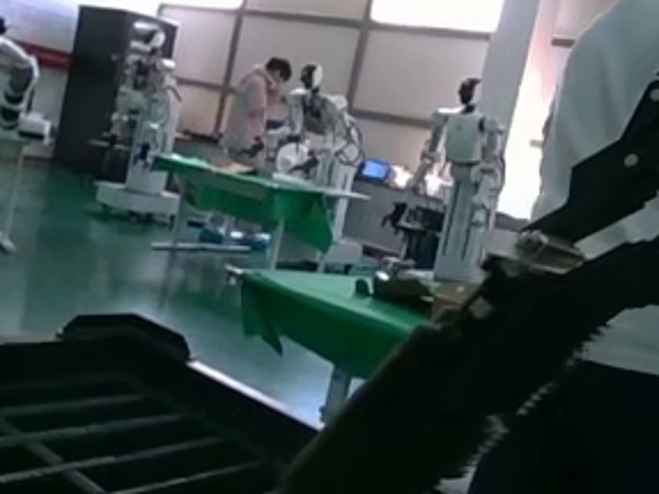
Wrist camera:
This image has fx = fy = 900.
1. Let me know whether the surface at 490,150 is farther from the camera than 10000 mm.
no
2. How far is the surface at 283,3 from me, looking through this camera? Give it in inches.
315.2 in
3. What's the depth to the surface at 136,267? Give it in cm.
524.5 cm
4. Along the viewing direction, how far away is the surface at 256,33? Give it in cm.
810.7 cm
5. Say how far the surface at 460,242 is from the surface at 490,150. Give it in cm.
60.8 cm
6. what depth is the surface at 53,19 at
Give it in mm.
7987 mm
